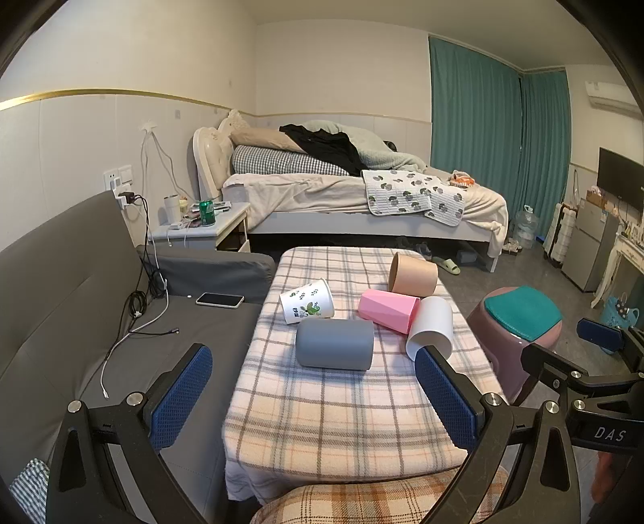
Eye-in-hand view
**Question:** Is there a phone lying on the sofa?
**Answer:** Yes, there is.

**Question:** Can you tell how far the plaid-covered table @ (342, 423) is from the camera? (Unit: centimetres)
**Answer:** 26.4 centimeters

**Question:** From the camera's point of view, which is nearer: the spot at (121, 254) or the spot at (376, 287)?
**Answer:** the spot at (376, 287)

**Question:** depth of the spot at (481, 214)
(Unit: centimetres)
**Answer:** 135.6 centimeters

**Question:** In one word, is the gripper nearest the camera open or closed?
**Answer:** Open

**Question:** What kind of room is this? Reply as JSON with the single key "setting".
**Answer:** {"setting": "bedroom"}

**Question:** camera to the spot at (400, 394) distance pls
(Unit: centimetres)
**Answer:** 29.6 centimeters

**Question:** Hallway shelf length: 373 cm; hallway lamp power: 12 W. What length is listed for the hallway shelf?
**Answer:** 373 cm

